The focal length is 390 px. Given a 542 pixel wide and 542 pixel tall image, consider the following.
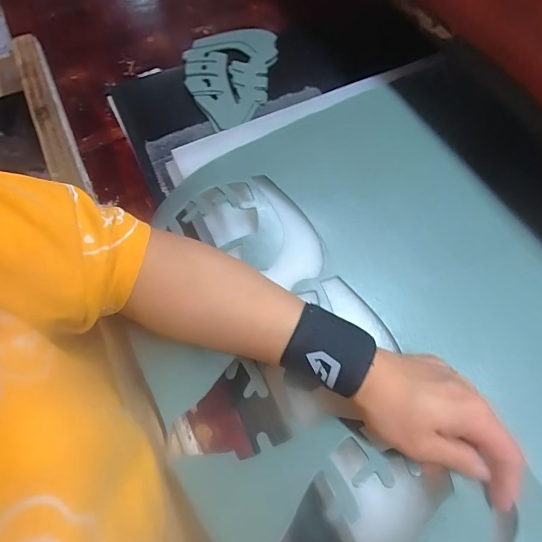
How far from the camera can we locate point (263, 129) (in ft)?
1.455

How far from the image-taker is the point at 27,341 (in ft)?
0.667

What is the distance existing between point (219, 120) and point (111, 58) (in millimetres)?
221

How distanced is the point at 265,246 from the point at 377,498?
0.219 metres

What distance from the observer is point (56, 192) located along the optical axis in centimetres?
23.9

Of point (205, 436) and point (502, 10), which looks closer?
point (205, 436)

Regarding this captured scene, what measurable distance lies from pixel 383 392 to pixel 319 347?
0.158 ft

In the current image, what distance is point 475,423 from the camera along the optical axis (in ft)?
0.775

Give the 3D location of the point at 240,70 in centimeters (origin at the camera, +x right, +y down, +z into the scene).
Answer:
(-4.2, -27.1, 53.2)

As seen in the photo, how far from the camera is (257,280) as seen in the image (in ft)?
0.892

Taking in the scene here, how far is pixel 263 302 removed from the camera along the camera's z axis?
263 mm

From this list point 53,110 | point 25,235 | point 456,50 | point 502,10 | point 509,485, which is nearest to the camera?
point 25,235

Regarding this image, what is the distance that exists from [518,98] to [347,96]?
0.597ft

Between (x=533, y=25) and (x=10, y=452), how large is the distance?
538 millimetres

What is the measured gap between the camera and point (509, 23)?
0.404 metres

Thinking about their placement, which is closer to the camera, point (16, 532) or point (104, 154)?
point (16, 532)

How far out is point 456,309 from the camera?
1.610ft

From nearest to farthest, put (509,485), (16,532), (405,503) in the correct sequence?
(16,532) → (509,485) → (405,503)

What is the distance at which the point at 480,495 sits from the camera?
0.829ft

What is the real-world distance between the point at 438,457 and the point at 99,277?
0.793ft

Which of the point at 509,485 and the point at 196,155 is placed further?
the point at 196,155

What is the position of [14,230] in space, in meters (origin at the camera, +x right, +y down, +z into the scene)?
(-0.135, -0.021, 0.202)

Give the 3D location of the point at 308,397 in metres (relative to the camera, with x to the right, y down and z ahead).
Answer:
(0.029, 0.102, 0.314)
